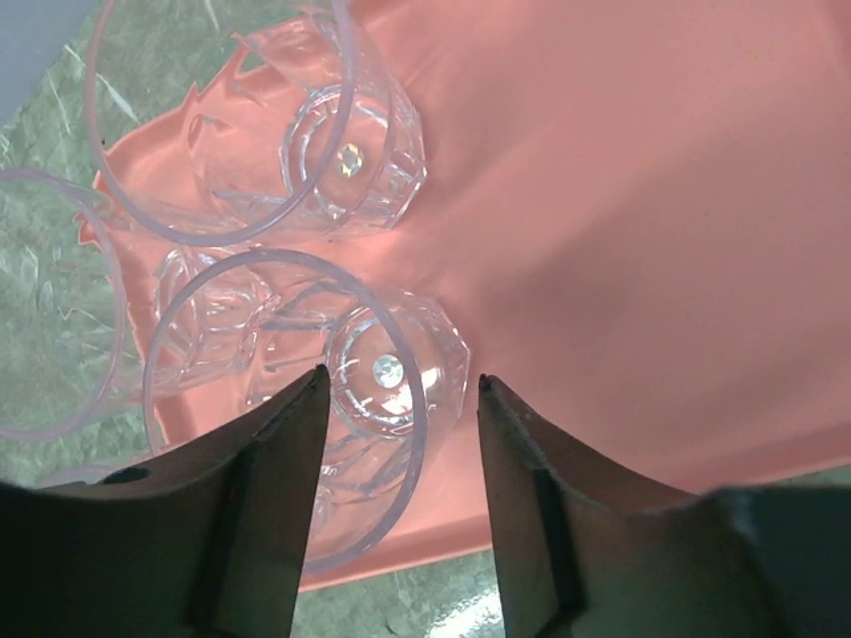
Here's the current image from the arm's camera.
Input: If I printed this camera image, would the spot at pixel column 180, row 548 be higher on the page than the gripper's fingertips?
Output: no
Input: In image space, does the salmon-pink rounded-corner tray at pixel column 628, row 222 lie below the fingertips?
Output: no
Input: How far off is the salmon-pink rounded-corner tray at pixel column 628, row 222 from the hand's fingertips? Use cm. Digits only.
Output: 10.3
